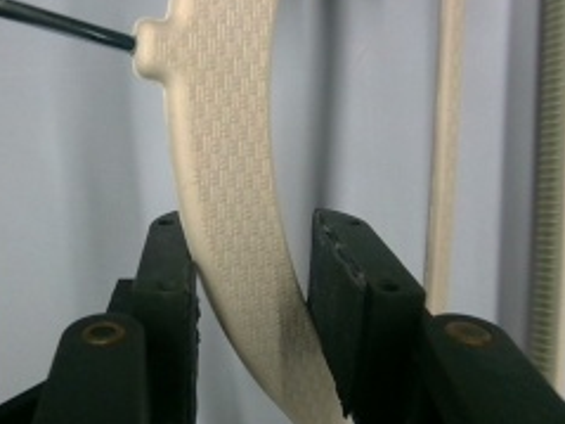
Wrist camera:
**Say the depth of point (17, 169). Roughly is fine.**
0.14 m

**How much distance lies between point (107, 140) and point (17, 169), point to point? Roughly is fine.**
0.03 m

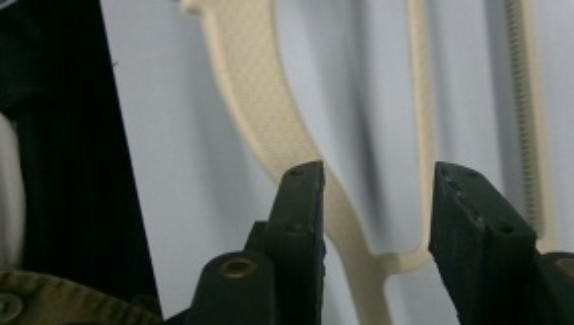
**Say the depth of point (534, 37). Roughly is fine.**
0.16 m

**How much distance lies between point (247, 227) and point (453, 89), point to point? Roughly is fine.**
0.10 m

